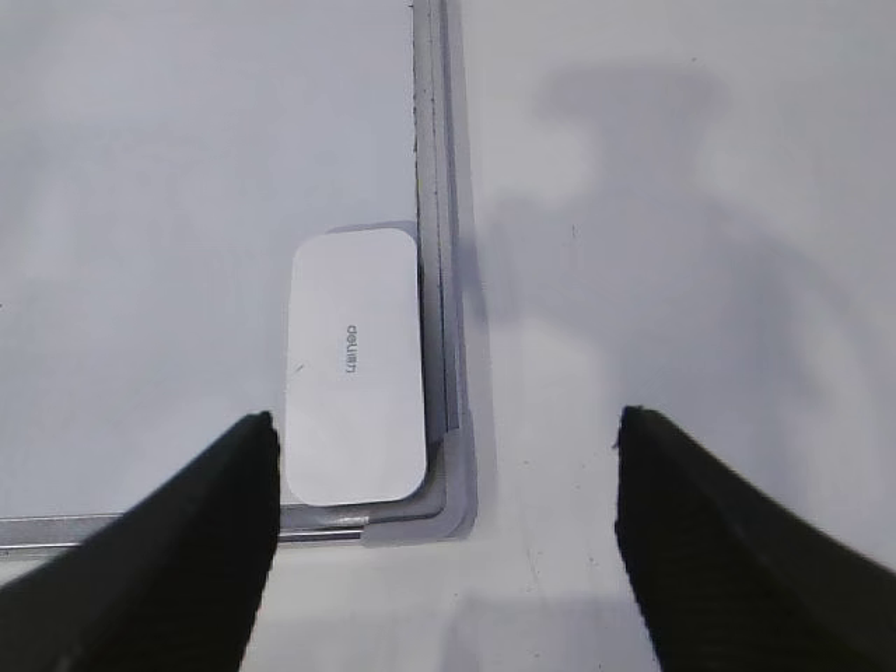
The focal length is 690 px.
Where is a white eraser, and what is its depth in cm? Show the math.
Location: (356, 427)
Edges: (289, 366), (420, 366)
Span in pixels = 420 - 289 = 131 px
Actual span ≈ 5.8 cm
Depth = focal length × actual span / span in pixels = 690 × 5.8 / 131 = 30.5 cm
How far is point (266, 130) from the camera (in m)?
0.405
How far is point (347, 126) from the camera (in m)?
0.400
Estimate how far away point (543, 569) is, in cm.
30.3
